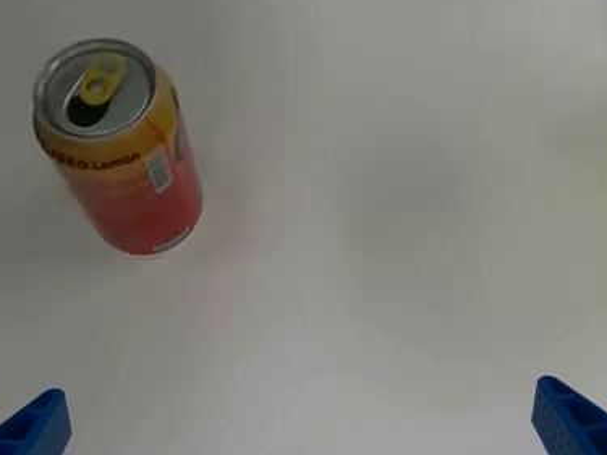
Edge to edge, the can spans 62 mm.
